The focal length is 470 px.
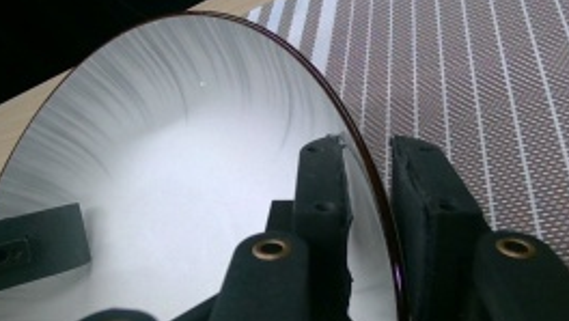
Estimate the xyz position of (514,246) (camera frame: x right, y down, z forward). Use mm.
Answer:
(35, 13, 70)

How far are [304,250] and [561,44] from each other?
0.16m

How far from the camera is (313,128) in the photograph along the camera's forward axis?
127 mm

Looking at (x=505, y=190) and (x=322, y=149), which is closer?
(x=322, y=149)

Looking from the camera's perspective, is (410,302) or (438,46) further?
(438,46)

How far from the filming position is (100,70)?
17.5 cm

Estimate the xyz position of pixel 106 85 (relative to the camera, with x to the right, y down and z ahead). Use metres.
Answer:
(-0.065, -0.028, 0.178)

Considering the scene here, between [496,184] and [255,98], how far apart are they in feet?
0.28

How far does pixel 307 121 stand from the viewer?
129mm

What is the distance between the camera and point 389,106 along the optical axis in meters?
0.21

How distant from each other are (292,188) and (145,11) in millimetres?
1589

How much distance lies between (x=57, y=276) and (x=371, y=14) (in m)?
0.20

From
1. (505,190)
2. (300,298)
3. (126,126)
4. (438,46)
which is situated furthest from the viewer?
(438,46)

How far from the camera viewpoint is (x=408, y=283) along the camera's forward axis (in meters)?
0.08

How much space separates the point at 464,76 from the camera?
7.52 inches

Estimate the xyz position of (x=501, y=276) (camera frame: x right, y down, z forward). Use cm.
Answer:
(3.0, 1.6, 6.3)

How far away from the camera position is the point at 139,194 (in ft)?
0.59

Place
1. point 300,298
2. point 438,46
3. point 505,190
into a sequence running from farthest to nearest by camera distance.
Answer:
point 438,46 → point 505,190 → point 300,298

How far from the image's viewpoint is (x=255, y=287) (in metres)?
0.06

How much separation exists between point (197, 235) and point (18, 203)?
0.08m

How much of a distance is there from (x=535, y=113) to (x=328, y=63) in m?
0.12

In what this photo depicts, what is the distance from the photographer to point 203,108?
0.547 ft

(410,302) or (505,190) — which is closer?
(410,302)
